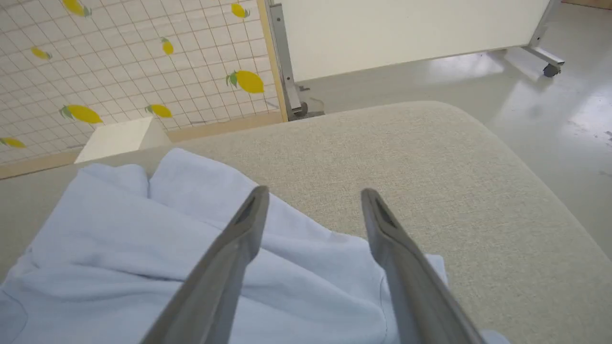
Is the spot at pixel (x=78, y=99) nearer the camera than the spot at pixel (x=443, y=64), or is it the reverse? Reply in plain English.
The nearer one is the spot at pixel (x=78, y=99).

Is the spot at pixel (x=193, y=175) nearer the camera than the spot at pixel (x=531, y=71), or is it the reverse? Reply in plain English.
The nearer one is the spot at pixel (x=193, y=175).

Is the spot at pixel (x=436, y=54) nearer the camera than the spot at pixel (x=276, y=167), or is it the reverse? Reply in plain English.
The nearer one is the spot at pixel (x=276, y=167).

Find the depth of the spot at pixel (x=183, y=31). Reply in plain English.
Maybe 0.658 meters.

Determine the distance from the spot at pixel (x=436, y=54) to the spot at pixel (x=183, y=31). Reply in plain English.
Straight line: 0.986 meters.

